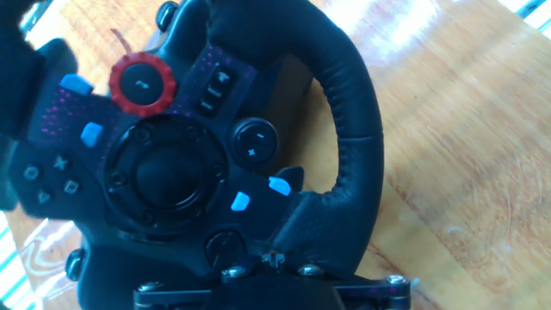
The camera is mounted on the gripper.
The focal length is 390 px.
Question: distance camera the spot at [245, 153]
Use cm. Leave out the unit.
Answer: 24.4

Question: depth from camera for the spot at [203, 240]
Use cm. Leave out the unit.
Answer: 24.7

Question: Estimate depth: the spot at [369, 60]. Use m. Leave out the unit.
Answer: 0.362

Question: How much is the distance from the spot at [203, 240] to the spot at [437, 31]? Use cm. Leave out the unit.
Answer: 26.3

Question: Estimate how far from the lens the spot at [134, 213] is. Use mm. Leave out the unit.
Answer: 229

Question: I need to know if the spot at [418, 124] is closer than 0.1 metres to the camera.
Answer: no

